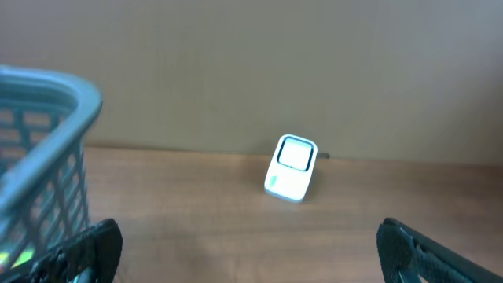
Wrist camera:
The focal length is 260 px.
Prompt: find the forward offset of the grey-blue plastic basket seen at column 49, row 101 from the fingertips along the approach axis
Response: That'd be 0.175 m.

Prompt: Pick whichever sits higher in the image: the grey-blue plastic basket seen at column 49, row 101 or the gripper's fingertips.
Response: In the image, the grey-blue plastic basket seen at column 49, row 101 appears higher than the gripper's fingertips.

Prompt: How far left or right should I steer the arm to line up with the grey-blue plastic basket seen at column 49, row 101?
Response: It comes to 0.203 m left.

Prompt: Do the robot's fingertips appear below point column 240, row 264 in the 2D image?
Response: No.

